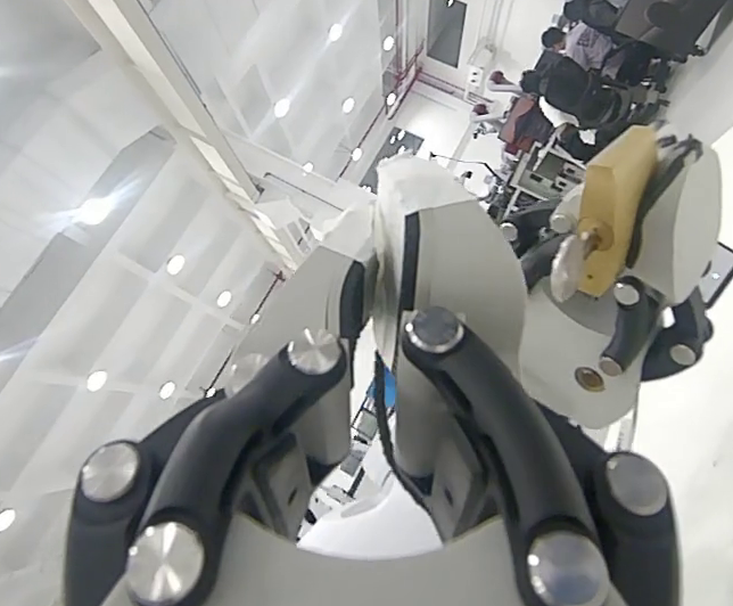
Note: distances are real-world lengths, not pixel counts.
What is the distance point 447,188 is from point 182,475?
89 mm

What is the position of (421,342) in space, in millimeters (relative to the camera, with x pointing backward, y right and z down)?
(-105, 11, 7)

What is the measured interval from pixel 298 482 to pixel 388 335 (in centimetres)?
3.7

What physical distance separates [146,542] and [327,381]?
0.039 meters

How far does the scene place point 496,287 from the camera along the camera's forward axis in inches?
4.71

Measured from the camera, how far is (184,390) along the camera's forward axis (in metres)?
6.676

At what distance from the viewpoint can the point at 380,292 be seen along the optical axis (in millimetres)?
131

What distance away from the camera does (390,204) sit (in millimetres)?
135

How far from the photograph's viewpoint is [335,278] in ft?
0.403

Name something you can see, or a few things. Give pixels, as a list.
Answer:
- key (567, 269)

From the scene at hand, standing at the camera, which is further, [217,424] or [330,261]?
[330,261]

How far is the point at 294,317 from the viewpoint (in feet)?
0.377

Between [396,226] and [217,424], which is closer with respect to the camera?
[217,424]

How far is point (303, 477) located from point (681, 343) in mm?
202

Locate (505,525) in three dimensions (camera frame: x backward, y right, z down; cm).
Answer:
(-8.2, 2.0, 3.0)

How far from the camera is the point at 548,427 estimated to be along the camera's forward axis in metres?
0.091

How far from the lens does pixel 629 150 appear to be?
19.9 centimetres
